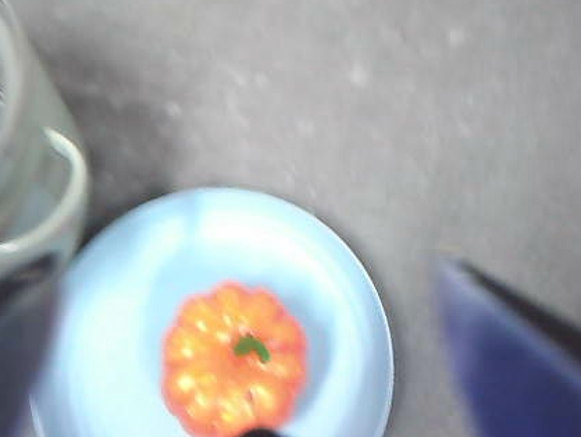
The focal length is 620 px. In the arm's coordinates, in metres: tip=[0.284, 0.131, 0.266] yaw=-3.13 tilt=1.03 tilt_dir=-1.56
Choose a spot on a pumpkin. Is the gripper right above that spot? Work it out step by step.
Pumpkin: pixel (235, 362)
Going straight down, the gripper lands: below the picture
Gap right in the picture: about -0.006 m
Gap up in the picture: about 0.045 m
Picture right, in the arm's axes = (cos(yaw), sin(yaw)) = (cos(-3.13), sin(-3.13)) = (-1.000, -0.012)
Picture up, in the arm's axes = (-sin(yaw), cos(yaw)) = (0.012, -1.000)
Move = gap right * picture right + gap up * picture up = -0.006 * (-1.000, -0.012) + 0.045 * (0.012, -1.000) = (0.007, -0.045) m
Target = tip + move = (0.284, 0.131) + (0.007, -0.045) = (0.291, 0.086) m
Distance to move = sqrt(0.007^2 + (-0.045)^2) = 0.046 m
Lined up (within 0.02 m)? 0.046 >= 0.02, so no
